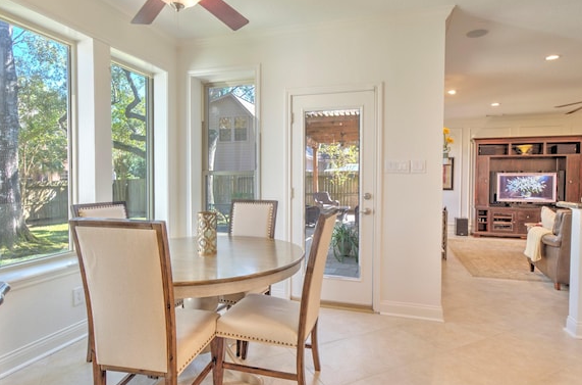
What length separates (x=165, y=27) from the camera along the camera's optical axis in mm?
3105

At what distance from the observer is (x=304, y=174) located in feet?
10.5

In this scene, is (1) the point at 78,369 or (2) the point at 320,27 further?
(2) the point at 320,27

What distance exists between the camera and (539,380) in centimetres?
194

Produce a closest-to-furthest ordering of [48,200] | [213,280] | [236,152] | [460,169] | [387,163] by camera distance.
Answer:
[213,280] < [48,200] < [387,163] < [236,152] < [460,169]

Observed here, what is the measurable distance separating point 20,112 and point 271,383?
2.39 metres

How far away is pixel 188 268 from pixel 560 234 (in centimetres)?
391

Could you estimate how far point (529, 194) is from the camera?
6.92 meters

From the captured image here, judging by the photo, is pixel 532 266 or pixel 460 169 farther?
pixel 460 169

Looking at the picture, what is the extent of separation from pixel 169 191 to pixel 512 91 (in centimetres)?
534

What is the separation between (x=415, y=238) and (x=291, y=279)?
1.23 metres

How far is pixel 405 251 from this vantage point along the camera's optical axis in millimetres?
2894

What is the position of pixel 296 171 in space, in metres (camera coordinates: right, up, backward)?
(0.05, 0.21, -3.21)

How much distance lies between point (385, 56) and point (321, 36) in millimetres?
626

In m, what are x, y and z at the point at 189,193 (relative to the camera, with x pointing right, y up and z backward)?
(-1.10, -0.01, -3.55)

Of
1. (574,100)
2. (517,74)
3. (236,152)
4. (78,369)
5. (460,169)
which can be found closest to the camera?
(78,369)

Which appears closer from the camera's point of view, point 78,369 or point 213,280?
point 213,280

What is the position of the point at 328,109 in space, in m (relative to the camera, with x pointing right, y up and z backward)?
(0.35, 0.78, -3.09)

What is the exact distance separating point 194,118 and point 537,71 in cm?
439

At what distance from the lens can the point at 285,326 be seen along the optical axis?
1634 mm

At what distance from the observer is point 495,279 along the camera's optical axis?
13.2 ft

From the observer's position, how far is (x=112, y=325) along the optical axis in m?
1.36

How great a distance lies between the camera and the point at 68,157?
2571 millimetres
